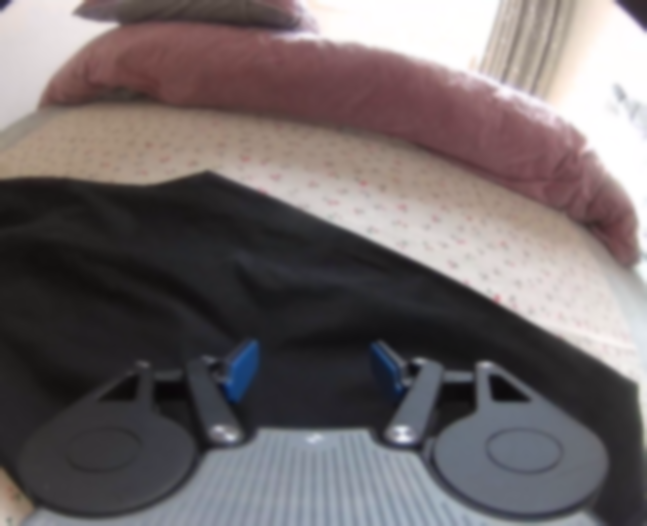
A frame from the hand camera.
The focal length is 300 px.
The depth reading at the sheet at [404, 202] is 36 cm.
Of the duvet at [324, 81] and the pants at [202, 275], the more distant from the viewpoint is the duvet.
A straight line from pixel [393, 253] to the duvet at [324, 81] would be 36 cm long.
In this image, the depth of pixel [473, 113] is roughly 45 cm.
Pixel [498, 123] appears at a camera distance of 45 cm.
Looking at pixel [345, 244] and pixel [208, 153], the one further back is pixel [208, 153].
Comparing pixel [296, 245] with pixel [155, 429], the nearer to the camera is pixel [155, 429].
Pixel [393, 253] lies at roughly 26 cm from the camera.
